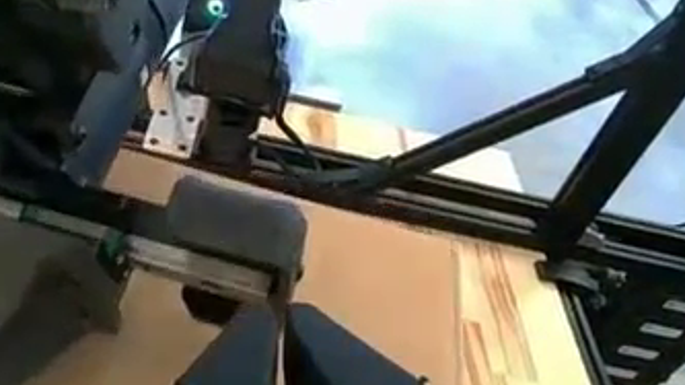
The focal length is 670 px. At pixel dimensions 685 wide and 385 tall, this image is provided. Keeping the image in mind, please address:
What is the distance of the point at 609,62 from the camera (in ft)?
2.316

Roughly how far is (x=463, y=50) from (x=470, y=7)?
52.1 cm

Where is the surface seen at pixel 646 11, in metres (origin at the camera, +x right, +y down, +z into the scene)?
(1.615, -0.978, 3.994)

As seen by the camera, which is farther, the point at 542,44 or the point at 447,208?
the point at 542,44

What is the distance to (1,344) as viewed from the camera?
0.152 m

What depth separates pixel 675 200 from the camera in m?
2.503

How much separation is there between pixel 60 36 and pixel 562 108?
0.644 meters

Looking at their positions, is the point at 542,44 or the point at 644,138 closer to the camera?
the point at 644,138

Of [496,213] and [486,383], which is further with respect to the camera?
[496,213]

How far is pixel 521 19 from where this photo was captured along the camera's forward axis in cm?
349.2

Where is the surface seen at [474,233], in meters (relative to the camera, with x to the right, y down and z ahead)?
(0.135, 0.045, 0.744)

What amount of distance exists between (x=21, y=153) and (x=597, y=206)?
26.25 inches

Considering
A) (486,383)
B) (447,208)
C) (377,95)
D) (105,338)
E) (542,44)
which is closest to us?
(105,338)

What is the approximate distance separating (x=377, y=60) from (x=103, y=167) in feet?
8.569

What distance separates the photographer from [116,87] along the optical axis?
0.181 metres

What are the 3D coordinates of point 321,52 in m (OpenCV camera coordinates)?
(-0.094, -0.546, 2.663)

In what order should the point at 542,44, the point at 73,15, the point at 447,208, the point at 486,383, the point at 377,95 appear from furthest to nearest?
1. the point at 542,44
2. the point at 377,95
3. the point at 447,208
4. the point at 486,383
5. the point at 73,15

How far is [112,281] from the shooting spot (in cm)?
16.2

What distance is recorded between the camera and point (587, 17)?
3.754 m

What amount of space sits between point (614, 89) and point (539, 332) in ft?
0.803

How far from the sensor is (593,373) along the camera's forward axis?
25.28 inches

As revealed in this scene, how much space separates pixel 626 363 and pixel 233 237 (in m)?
0.809

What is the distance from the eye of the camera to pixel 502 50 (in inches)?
123.89
